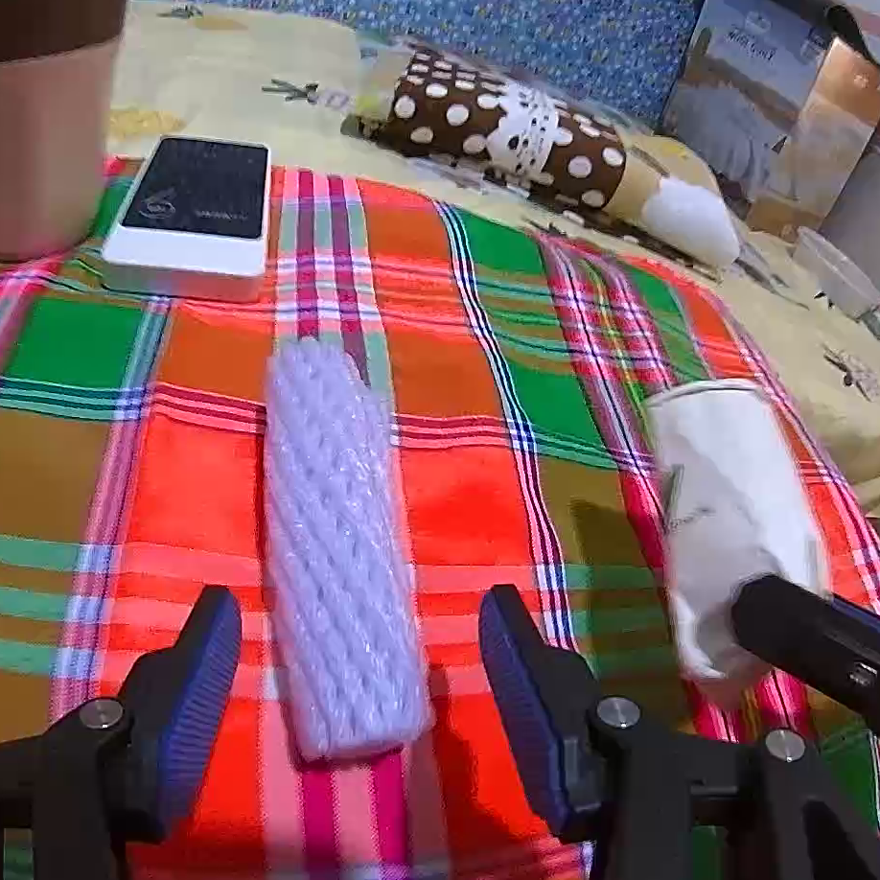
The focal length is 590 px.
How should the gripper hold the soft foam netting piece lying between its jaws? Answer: Gently, across its narrow width.
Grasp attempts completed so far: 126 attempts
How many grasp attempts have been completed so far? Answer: 126 attempts
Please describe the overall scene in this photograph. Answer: A two-jawed black gripper is positioned over a brightly coloured plaid cloth on which several items rest. A pale, mesh-textured piece lies between the jaws, with a white and black rectangular device and a white, roughly cylindrical object elsewhere on the cloth. Behind them are a brown item with white polka dots, some printed boxes and a blue patterned surface.
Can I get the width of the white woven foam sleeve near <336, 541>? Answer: It measures about 0.035 m.
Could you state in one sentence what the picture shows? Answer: The picture shows a black gripper reaching towards a pale, mesh-textured object on a colourful plaid cloth, with various household items around it.
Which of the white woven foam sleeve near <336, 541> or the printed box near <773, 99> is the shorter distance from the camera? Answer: The white woven foam sleeve is closer.
